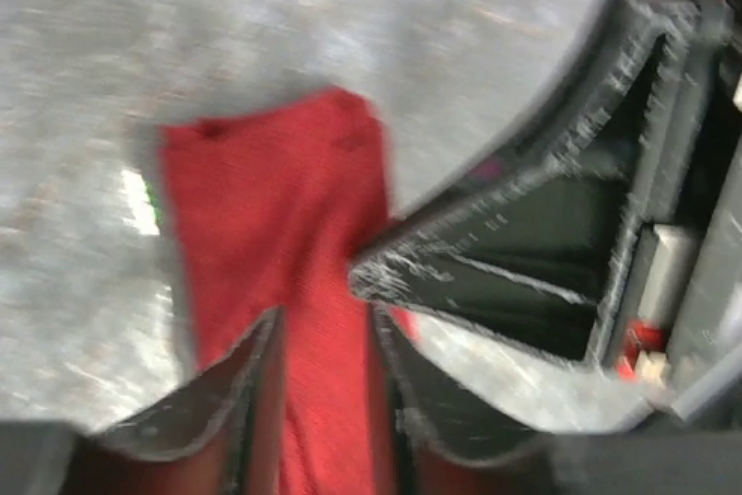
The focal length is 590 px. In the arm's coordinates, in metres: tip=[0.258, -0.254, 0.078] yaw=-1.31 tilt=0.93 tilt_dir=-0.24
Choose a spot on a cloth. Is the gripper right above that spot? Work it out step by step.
Cloth: pixel (277, 193)
Spot straight below the gripper: (223, 286)
Gap right in the image ≈ 0.021 m
Gap up in the image ≈ 0.032 m
Image right, in the arm's axes = (cos(yaw), sin(yaw)) = (cos(-1.31), sin(-1.31)) = (0.258, -0.966)
Image up, in the arm's axes = (-sin(yaw), cos(yaw)) = (0.966, 0.258)
Move = gap right * image right + gap up * image up = 0.021 * (0.258, -0.966) + 0.032 * (0.966, 0.258) = (0.036, -0.012) m
Goal = tip + move = (0.258, -0.254) + (0.036, -0.012) = (0.294, -0.266) m
Length of the move = sqrt(0.036^2 + (-0.012)^2) = 0.038 m
Lined up (within 0.02 m)? 0.038 >= 0.02, so no
